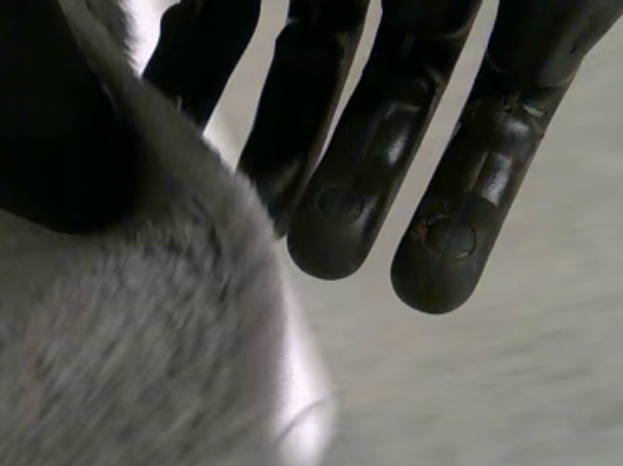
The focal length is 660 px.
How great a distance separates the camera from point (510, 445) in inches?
26.61

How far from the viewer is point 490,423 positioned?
0.677 m

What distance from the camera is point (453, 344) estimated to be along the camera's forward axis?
670 mm

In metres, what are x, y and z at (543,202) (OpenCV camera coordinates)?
(0.204, -0.025, 0.614)

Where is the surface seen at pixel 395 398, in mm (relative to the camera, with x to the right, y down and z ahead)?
(88, 177, 703)

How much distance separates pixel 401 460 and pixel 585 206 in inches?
12.78

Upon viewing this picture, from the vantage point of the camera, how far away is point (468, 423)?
68.4 centimetres

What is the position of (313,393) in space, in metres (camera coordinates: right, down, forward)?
(0.002, 0.176, 0.714)

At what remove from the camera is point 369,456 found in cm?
72.9

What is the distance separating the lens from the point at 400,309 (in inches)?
26.70

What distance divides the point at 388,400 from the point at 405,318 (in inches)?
3.82

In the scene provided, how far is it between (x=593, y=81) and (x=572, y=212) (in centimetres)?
11.1

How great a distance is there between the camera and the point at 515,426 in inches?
26.38

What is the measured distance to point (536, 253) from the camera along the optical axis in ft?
2.054

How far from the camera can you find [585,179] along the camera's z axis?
0.599 metres

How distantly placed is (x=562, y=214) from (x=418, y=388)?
8.76 inches
